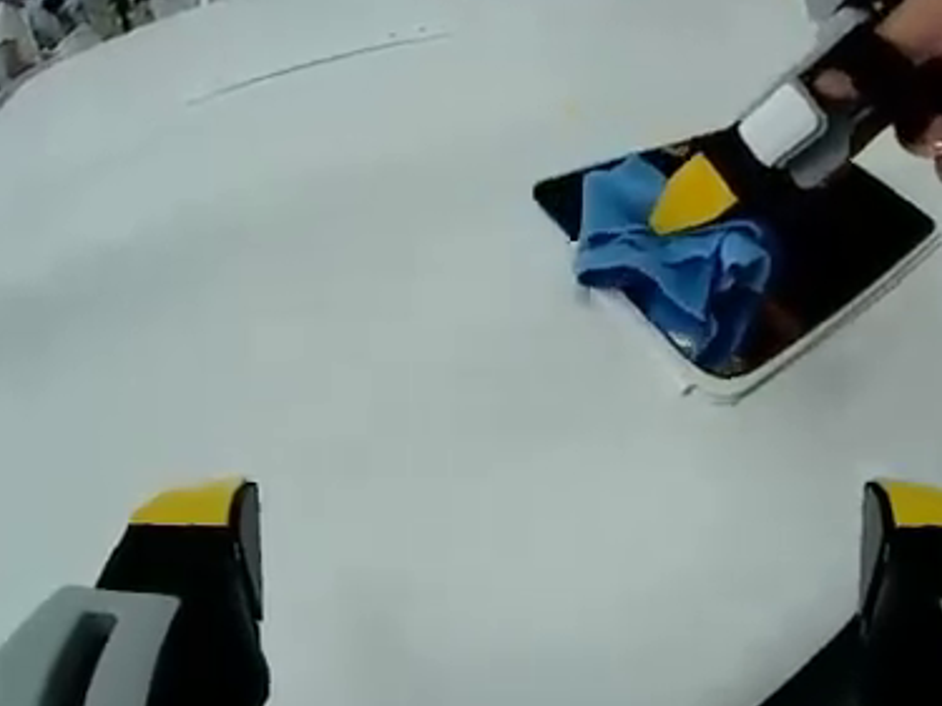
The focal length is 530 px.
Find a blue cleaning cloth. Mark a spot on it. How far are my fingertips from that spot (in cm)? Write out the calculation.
Where the fingertips would meet: at (540, 480), depth ~ 12.4 cm
Blue cleaning cloth: at (694, 282), depth ~ 22.8 cm
Ahead = object depth - fingertip depth = 22.8 - 12.4 = 10.4 cm
Right of the fingertips ~ 6.6 cm
Down from the fingertips ~ -4.7 cm
Total distance = sqrt(ahead**2 + right**2 + down**2) = sqrt(10.4**2 + 6.6**2 + (-4.7)**2) = 13.2 cm
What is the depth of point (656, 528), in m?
0.174
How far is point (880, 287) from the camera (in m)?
0.261
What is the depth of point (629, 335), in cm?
24.3
